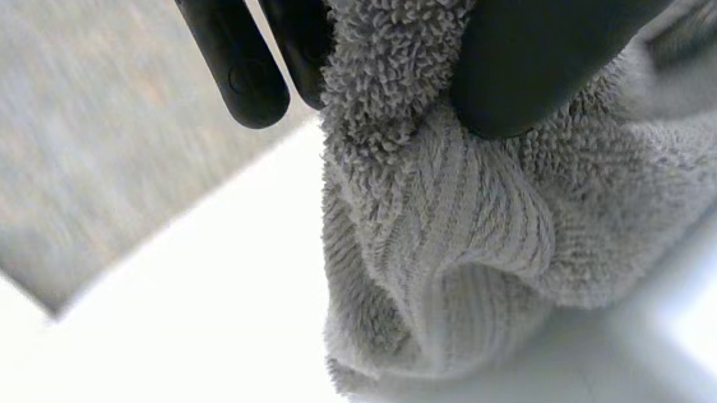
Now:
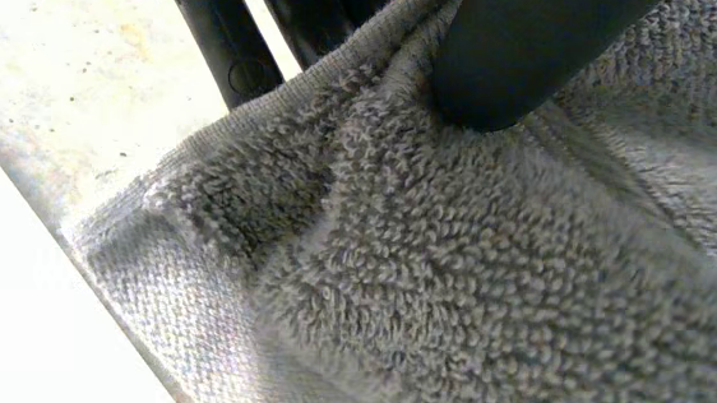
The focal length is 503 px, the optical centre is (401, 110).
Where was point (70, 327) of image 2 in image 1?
out of view
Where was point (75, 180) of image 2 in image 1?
out of view
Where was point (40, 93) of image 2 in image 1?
out of view
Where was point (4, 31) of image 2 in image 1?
out of view
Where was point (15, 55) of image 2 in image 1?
out of view
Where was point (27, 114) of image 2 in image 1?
out of view
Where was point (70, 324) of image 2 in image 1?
out of view
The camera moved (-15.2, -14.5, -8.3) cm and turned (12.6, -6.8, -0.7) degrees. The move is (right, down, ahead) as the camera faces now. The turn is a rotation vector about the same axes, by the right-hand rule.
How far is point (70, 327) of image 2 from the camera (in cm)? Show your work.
Match in image 1: out of view, so can't triangulate
Depth by eye ≈ 62.5 cm
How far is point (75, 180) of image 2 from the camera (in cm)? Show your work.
Match in image 1: out of view, so can't triangulate
Depth by eye ≈ 63.7 cm
